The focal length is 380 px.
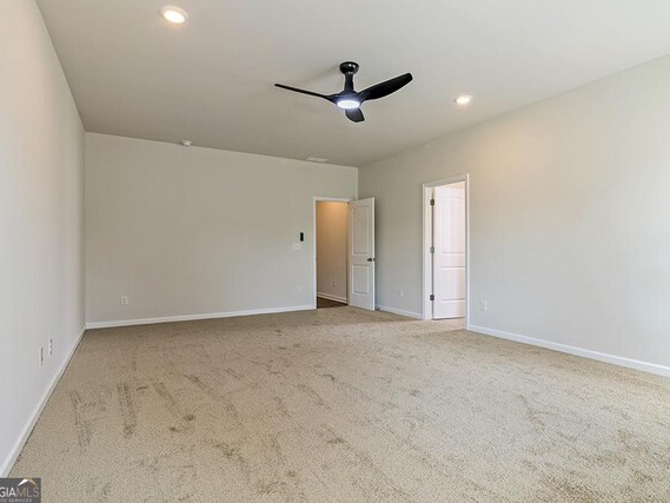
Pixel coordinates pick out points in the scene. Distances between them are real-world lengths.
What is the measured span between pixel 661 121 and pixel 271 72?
3.42 metres

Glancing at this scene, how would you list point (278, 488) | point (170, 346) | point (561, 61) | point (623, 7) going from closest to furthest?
point (278, 488)
point (623, 7)
point (561, 61)
point (170, 346)

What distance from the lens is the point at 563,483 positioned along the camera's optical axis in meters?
1.73

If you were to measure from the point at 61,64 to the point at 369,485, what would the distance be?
13.2 ft

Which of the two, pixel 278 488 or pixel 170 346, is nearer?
pixel 278 488

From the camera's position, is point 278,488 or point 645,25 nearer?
point 278,488

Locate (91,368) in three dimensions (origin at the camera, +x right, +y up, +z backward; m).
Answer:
(-2.22, -1.06, -3.53)

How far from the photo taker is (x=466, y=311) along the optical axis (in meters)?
5.10

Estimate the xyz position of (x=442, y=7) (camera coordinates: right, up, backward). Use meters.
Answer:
(0.72, 1.63, -2.55)

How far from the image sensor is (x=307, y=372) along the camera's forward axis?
3.35 meters

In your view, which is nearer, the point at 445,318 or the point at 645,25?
the point at 645,25

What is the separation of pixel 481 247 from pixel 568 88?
1.99 meters

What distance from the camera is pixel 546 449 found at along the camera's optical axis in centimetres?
204

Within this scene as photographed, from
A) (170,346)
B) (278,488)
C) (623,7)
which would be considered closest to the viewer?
(278,488)

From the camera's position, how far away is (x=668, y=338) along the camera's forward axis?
3180mm

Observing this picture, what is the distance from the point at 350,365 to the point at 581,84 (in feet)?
11.6

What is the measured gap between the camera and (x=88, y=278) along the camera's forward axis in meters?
5.29

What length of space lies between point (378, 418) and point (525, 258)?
2.88m

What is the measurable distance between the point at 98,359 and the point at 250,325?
6.51ft

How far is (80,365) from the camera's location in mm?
3605

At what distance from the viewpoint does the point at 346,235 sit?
309 inches

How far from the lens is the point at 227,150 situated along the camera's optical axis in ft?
20.3

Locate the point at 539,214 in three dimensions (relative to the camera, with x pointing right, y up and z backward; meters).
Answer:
(2.27, 0.40, -4.19)
